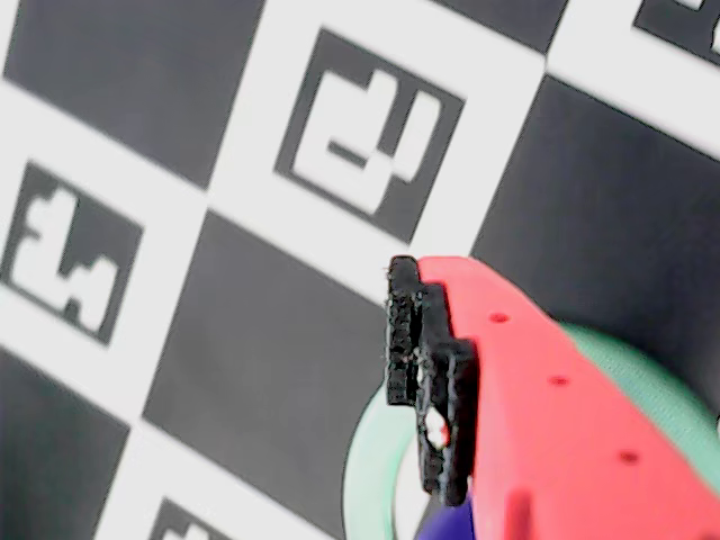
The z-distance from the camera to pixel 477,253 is 8 centimeters.
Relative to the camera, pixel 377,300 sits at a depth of 7 centimeters.
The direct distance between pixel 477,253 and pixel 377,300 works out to 1 centimeter.
